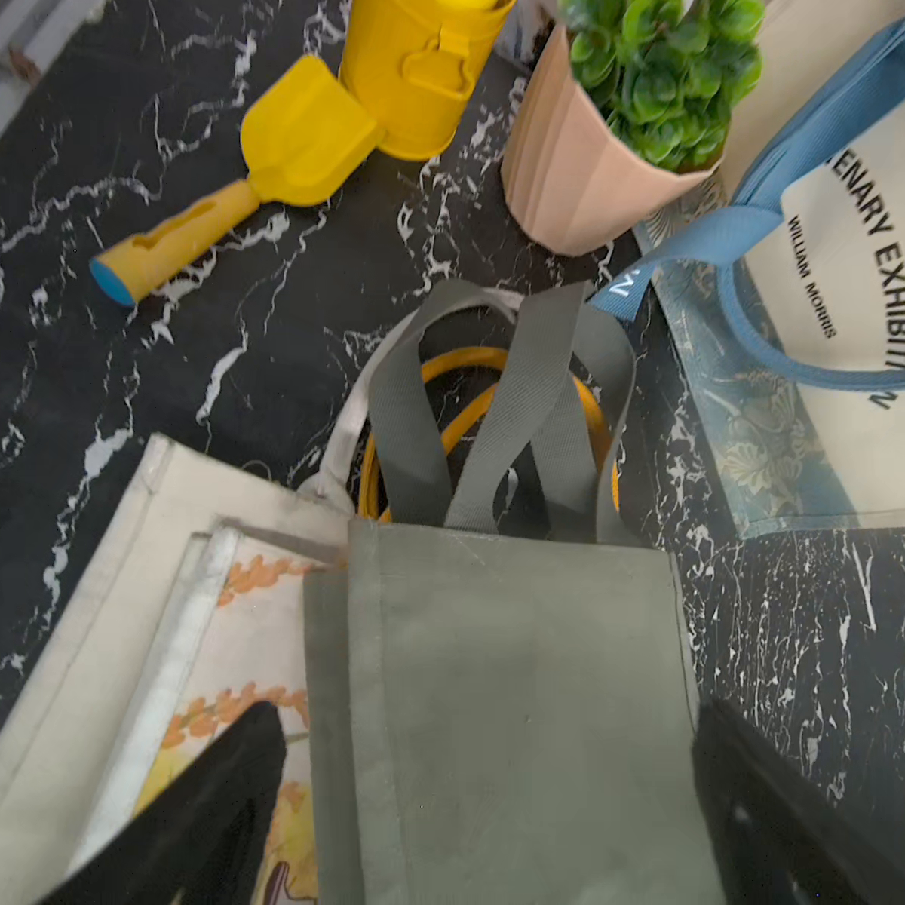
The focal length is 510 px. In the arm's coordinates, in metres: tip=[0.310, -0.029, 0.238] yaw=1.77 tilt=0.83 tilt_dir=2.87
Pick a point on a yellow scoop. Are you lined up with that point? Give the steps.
Yellow scoop: at (299, 142)
Where the gripper would land, going straight down: (358, 649)
Offset right in the picture ≈ -0.038 m
Offset up in the picture ≈ 0.281 m
Picture right, in the arm's axes = (cos(yaw), sin(yaw)) = (cos(1.77), sin(1.77)) = (-0.198, 0.980)
Picture up, in the arm's axes = (-sin(yaw), cos(yaw)) = (-0.980, -0.198)
Move = offset right × picture right + offset up × picture up = -0.038 × (-0.198, 0.980) + 0.281 × (-0.980, -0.198) = (-0.268, -0.093) m
New position = tip + move = (0.310, -0.029) + (-0.268, -0.093) = (0.042, -0.122) m
Distance to move = √((-0.268)² + (-0.093)²) = 0.284 m
Lined up (within 0.02 m)? 0.284 ≥ 0.02, so no
